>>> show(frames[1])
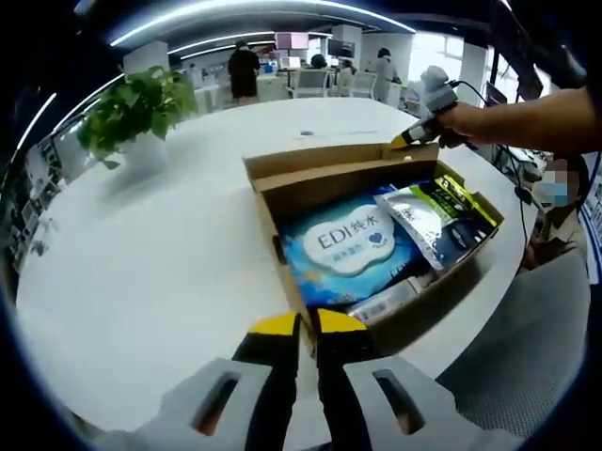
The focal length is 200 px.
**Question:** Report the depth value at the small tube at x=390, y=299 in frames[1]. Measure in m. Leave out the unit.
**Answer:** 0.175

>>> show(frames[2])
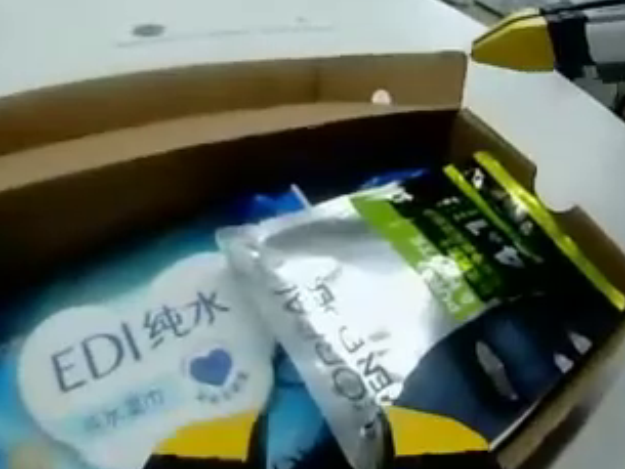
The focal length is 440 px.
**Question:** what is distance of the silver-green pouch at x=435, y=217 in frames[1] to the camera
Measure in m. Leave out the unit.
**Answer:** 0.201

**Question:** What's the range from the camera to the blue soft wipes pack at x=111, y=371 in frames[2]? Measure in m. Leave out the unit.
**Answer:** 0.141

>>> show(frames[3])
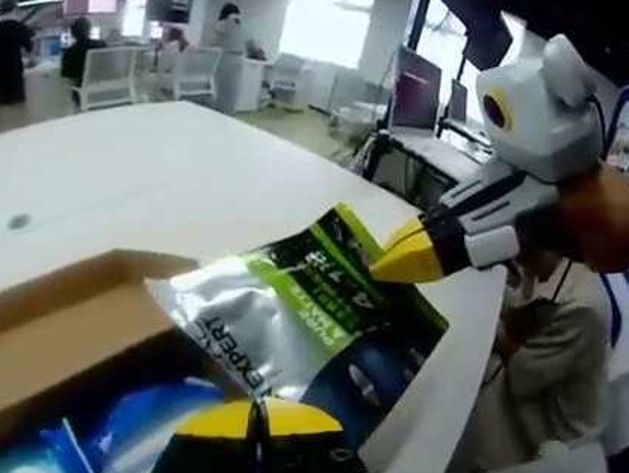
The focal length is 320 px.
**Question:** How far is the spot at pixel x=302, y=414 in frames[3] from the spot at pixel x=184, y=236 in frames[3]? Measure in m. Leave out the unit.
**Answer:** 0.362

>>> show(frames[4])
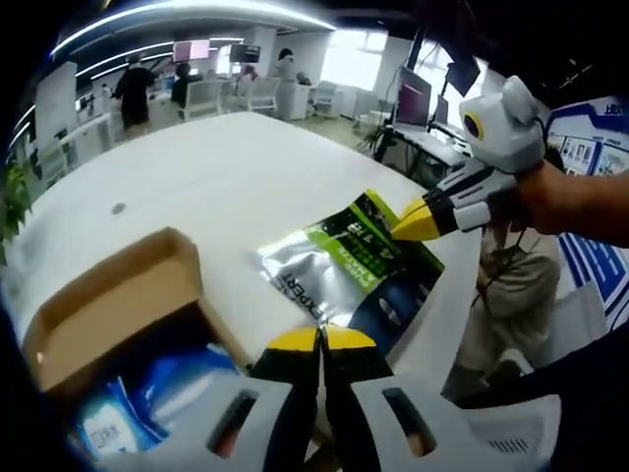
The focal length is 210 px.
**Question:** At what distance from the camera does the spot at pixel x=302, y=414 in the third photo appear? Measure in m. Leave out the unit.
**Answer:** 0.092

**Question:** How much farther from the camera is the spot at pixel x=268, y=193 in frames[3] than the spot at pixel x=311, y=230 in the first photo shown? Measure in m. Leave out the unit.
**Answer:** 0.347

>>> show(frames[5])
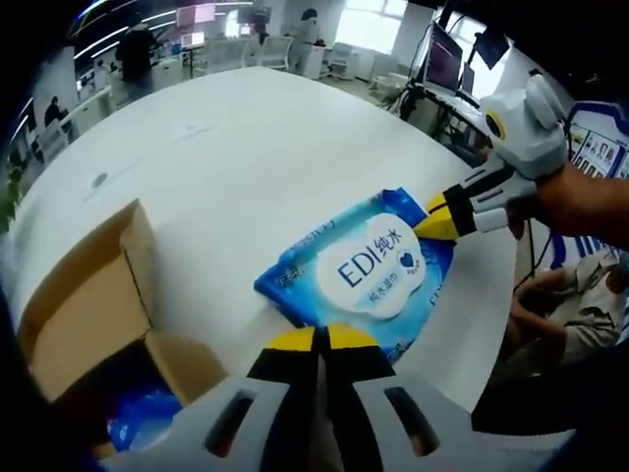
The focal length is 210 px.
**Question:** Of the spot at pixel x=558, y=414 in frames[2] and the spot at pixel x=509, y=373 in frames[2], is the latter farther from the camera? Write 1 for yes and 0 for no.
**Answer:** 1

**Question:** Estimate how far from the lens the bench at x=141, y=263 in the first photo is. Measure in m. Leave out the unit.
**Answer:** 0.225

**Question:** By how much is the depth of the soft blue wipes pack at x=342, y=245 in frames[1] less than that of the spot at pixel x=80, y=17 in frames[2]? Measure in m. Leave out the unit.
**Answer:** 0.239

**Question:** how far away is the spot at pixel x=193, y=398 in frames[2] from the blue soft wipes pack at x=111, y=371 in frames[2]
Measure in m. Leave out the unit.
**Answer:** 0.033

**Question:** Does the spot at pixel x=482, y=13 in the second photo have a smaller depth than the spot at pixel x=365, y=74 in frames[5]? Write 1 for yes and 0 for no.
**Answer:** 0

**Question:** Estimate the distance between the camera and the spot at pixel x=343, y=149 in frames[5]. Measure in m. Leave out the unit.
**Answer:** 0.316

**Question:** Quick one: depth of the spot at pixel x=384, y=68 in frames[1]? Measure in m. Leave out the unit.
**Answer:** 2.500

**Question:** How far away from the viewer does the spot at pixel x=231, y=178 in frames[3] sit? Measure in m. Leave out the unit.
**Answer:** 0.591

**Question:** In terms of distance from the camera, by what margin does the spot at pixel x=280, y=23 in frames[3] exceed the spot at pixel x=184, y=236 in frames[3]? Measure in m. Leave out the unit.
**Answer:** 4.172

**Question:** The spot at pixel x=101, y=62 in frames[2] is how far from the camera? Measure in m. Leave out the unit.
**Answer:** 0.372

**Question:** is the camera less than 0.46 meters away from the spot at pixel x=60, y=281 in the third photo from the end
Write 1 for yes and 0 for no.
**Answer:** 1

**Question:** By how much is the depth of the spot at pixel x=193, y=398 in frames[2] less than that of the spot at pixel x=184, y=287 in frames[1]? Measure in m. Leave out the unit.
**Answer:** 0.069

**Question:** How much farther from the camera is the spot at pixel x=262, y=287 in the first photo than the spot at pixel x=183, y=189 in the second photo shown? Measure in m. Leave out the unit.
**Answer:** 0.044

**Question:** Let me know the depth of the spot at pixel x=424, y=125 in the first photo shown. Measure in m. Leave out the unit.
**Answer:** 0.276

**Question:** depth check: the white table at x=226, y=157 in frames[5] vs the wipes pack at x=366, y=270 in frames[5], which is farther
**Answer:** white table

